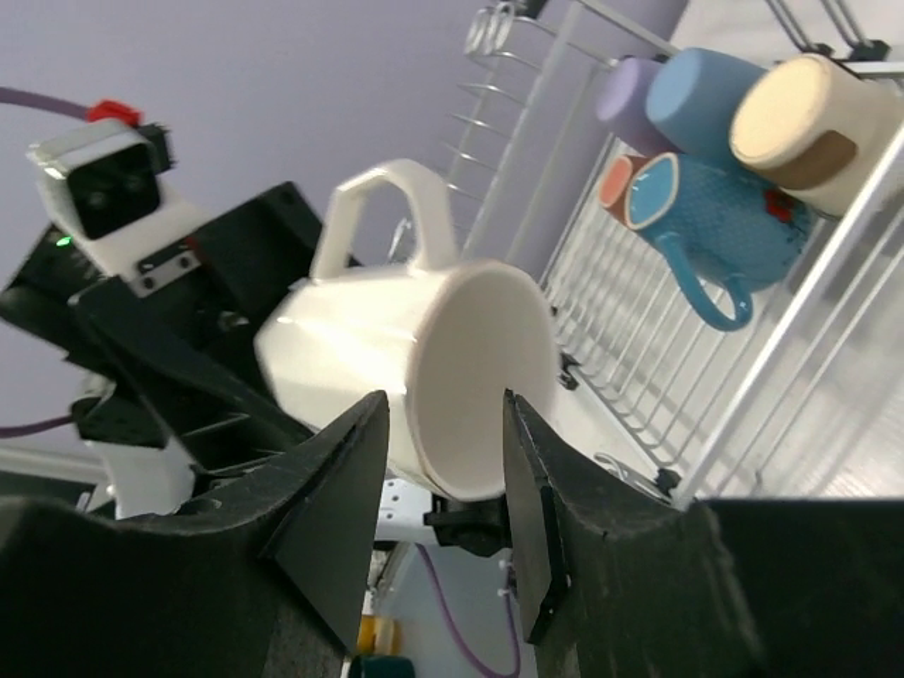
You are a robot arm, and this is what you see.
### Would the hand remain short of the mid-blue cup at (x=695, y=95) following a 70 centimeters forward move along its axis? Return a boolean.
false

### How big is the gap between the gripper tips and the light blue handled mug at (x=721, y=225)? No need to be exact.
28 centimeters

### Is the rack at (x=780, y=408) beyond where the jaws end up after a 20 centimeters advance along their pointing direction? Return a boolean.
false

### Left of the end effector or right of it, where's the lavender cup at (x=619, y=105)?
right

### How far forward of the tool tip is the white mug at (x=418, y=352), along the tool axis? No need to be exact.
2 centimeters

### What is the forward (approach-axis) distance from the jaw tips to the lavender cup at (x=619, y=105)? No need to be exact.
34 centimeters

